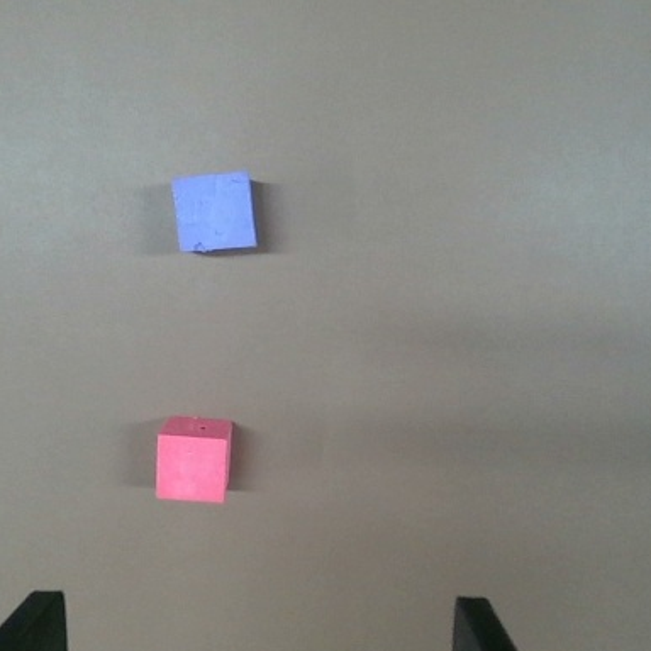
**Would a 5 cm slot accommodate the pinkish-red cube near (194,461) widthwise? (yes/no)**
No

**Give an estimate of the distance between the purple-blue cube near (214,212) and the pinkish-red cube near (194,461). Report lengths in cm.**
21.1

**what depth is the purple-blue cube near (214,212) at
Report lengths in cm.**
53.0

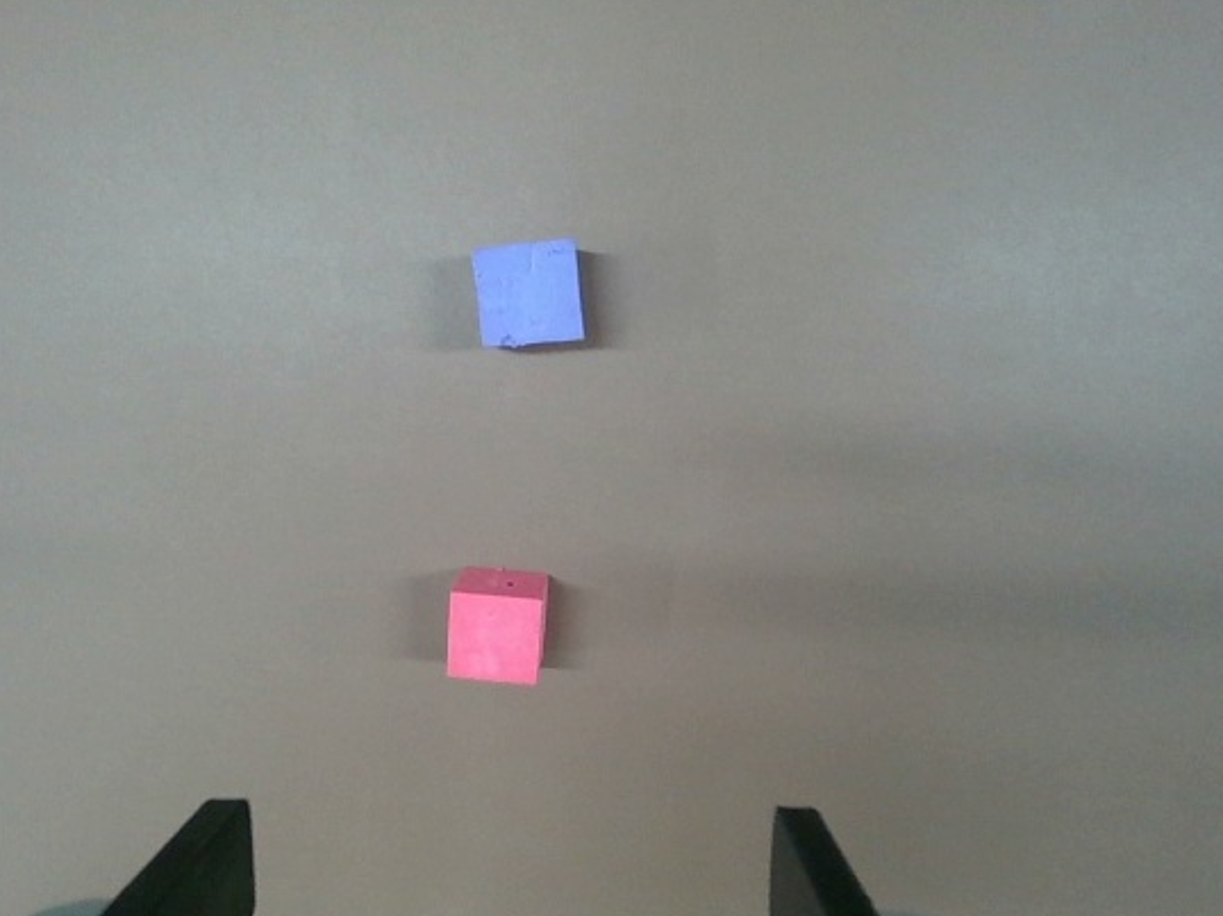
**Would a 10 cm slot accommodate the red block near (498,623) widthwise? (yes/no)**
Yes

**Give an estimate of the distance between the red block near (498,623) and the purple block near (528,294). Report lengths in cm.**
20.7

**what depth is the purple block near (528,294) at
Report lengths in cm.**
52.8

